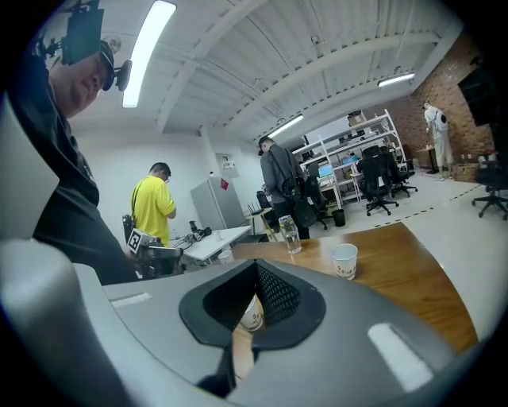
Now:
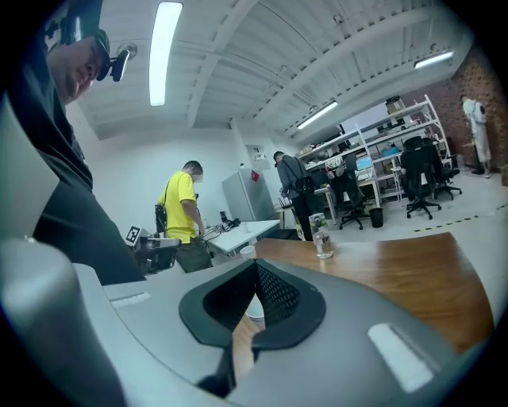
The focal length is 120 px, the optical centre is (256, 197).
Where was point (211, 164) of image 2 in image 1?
[180, 171]
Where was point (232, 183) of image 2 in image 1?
[201, 191]
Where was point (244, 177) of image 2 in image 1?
[213, 185]
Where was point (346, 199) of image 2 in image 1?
[310, 203]
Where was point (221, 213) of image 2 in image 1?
[191, 223]
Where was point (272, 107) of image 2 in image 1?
[242, 117]
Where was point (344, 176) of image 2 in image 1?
[307, 182]
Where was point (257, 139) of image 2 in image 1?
[226, 148]
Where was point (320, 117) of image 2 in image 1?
[286, 128]
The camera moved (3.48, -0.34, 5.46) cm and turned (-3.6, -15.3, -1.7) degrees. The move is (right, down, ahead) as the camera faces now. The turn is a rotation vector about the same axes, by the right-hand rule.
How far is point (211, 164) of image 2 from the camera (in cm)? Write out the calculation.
Same point in image 1: (180, 171)
Lens distortion: too large to triangulate
Depth ≈ 203.6 cm
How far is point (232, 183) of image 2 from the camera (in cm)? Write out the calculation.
Same point in image 1: (201, 191)
Lens distortion: small
With the camera's turn undone = (201, 191) rotated by (3.6, 15.3, 1.7) degrees = (236, 183)
Shift in x = 236 − 232 = 4 px, too small to triangulate
Depth ≈ 178.0 cm
